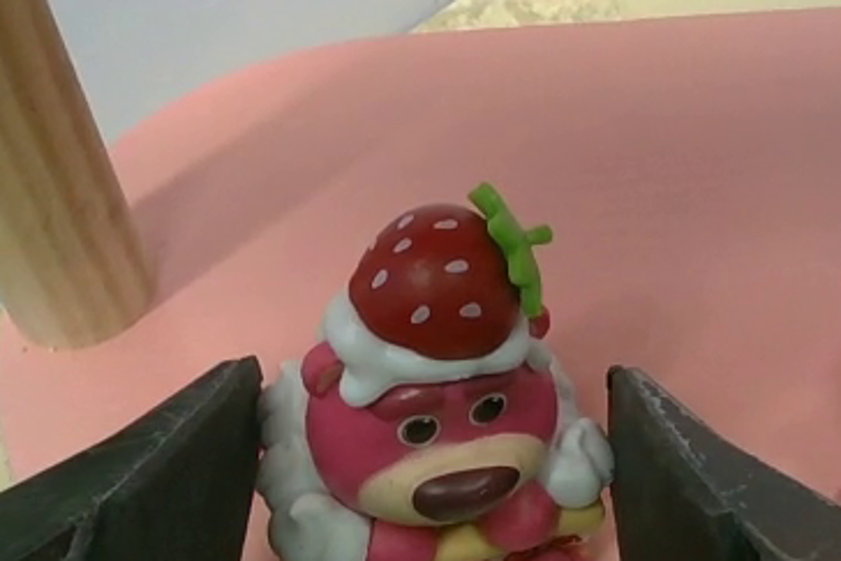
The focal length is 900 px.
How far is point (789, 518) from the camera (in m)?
0.09
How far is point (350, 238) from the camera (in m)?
0.21
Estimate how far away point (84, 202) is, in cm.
16.6
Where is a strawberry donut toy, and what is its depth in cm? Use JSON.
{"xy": [435, 467], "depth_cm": 11.8}
